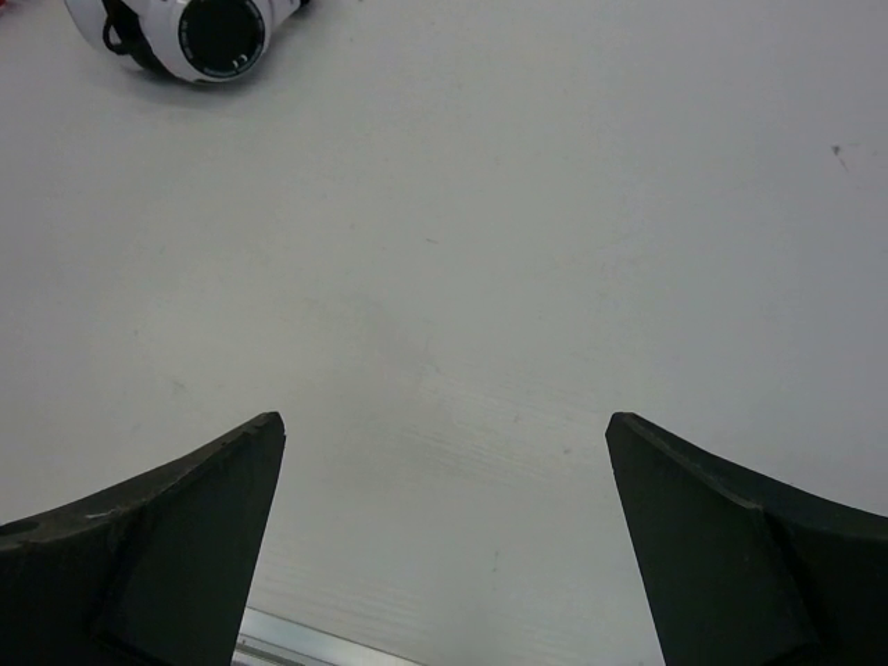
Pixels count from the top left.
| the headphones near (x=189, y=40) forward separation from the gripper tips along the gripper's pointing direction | 33.9 centimetres. |
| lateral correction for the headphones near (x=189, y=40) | Left. |
